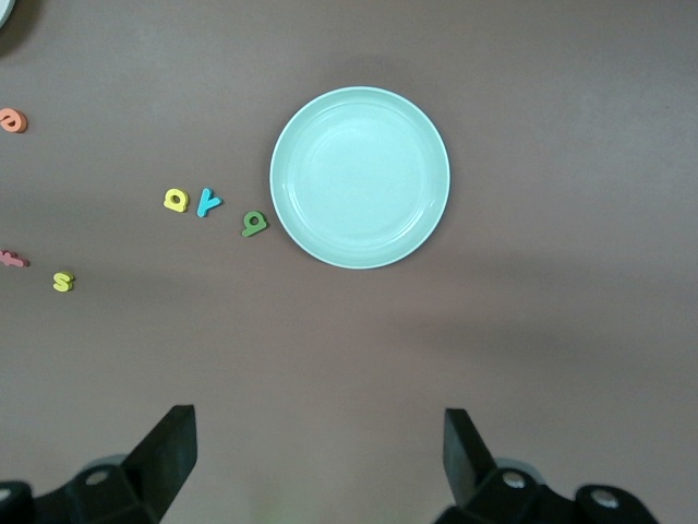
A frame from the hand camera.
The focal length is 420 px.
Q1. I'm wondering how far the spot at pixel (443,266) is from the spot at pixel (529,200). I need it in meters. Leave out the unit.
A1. 0.125

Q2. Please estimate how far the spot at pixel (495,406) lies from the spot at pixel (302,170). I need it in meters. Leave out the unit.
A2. 0.395

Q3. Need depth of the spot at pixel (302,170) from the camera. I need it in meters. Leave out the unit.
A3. 0.482

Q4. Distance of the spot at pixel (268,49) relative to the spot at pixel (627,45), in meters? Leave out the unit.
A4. 0.382

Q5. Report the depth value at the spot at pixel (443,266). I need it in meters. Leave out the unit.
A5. 0.513

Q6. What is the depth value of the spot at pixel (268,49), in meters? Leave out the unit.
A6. 0.455

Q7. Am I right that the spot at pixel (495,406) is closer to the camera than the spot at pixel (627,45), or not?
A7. Nope.

